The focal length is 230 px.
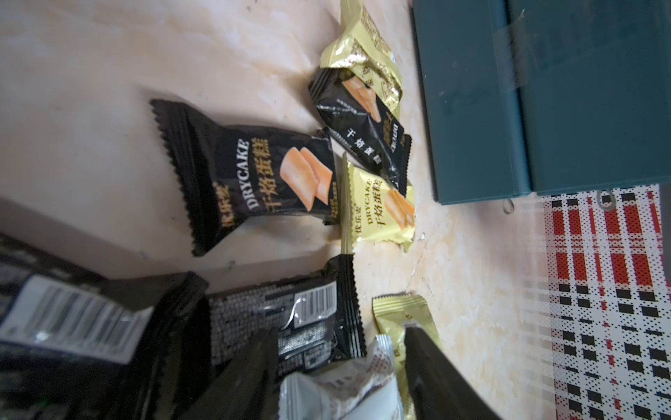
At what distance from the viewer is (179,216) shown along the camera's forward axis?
94 mm

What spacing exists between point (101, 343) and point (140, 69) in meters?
0.089

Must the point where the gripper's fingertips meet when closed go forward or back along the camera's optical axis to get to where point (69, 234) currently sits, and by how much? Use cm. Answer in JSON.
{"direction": "back", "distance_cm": 2.1}

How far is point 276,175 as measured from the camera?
0.345ft

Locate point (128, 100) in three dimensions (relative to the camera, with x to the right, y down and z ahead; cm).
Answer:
(-7.8, -3.7, 8.7)

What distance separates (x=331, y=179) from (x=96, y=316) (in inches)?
3.91

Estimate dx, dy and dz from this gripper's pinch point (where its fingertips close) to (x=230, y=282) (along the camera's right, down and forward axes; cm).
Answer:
(-4.8, -1.9, 0.9)

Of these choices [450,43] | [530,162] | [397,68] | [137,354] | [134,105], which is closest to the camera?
[137,354]

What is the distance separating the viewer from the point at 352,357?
0.427ft

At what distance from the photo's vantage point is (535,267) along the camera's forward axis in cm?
51.0

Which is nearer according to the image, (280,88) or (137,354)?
(137,354)

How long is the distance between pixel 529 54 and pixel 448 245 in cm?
16.4

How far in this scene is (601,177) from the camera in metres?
0.150

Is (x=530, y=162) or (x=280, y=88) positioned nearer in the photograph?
(x=280, y=88)

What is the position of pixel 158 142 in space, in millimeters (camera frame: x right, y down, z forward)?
(-70, -24, 92)

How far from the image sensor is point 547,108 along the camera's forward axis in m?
0.167

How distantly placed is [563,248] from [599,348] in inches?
8.94

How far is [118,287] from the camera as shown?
0.237ft

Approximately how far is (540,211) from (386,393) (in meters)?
0.700

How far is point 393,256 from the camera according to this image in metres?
0.185

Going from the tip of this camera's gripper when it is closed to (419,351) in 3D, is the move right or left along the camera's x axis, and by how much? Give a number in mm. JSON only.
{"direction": "right", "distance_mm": 27}

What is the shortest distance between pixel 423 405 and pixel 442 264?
0.576ft

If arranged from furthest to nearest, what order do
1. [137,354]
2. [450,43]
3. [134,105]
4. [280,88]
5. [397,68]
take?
[450,43] → [397,68] → [280,88] → [134,105] → [137,354]

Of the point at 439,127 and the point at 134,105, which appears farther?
the point at 439,127

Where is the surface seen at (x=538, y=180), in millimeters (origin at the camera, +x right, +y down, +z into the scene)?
(147, -19, 174)

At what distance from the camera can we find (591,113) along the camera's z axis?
15.1cm

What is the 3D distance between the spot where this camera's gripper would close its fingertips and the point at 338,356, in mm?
37
